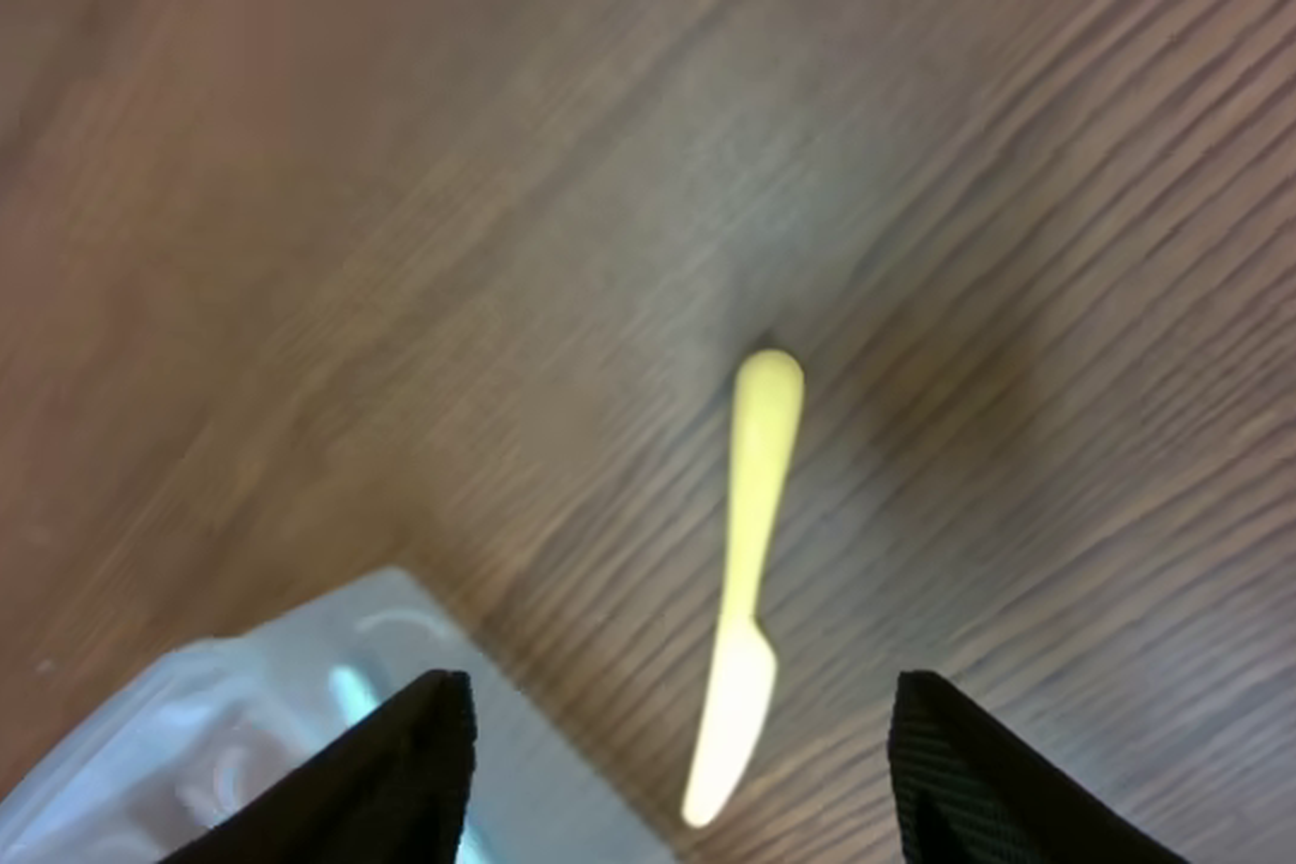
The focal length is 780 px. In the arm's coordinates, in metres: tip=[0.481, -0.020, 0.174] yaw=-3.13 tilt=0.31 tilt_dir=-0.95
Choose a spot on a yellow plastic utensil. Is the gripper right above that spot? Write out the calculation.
Yellow plastic utensil: pixel (766, 394)
Where the gripper would land: (763, 444)
Offset right in the picture ≈ 0.000 m
Offset up in the picture ≈ 0.017 m
Picture right, in the arm's axes = (cos(yaw), sin(yaw)) = (cos(-3.13), sin(-3.13)) = (-1.000, -0.012)
Picture up, in the arm's axes = (-sin(yaw), cos(yaw)) = (0.012, -1.000)
Move = offset right · picture right + offset up · picture up = 0.000 · (-1.000, -0.012) + 0.017 · (0.012, -1.000) = (0.000, -0.017) m
New position = tip + move = (0.481, -0.020) + (0.000, -0.017) = (0.481, -0.037) m
Distance to move = √(0.000² + (-0.017)²) = 0.017 m
Lined up (within 0.02 m)? 0.017 < 0.02, so yes
